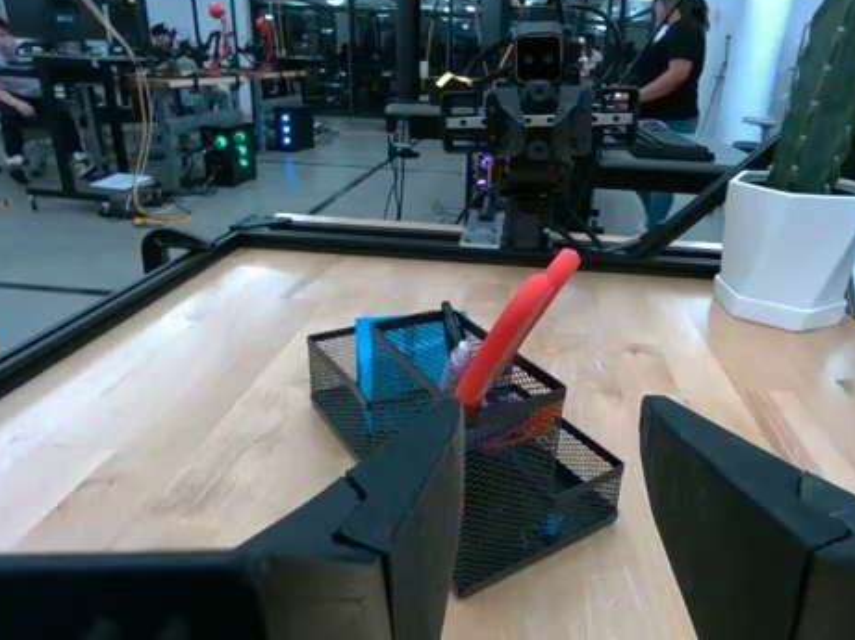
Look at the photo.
- gripper lateral delta to the organizer at pixel (360, 390) (m): left by 0.09
- forward fingertip travel left to the organizer at pixel (360, 390) (m): 0.23
